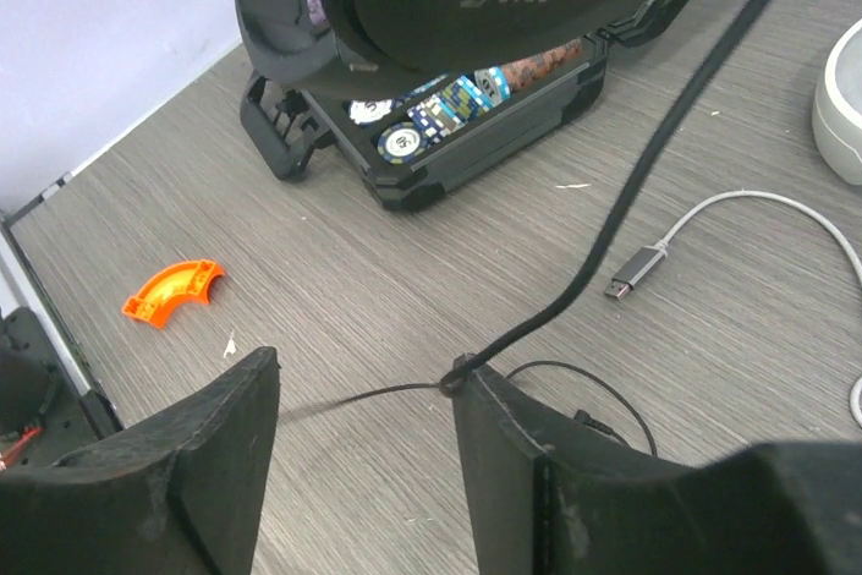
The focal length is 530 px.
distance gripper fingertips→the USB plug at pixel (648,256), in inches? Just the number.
11.0
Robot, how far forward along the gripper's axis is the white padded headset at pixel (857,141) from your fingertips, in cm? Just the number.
19.5
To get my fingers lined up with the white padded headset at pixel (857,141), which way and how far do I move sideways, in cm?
29.7 to the right
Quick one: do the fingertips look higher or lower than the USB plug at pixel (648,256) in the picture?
lower
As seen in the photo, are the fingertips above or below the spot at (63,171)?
below
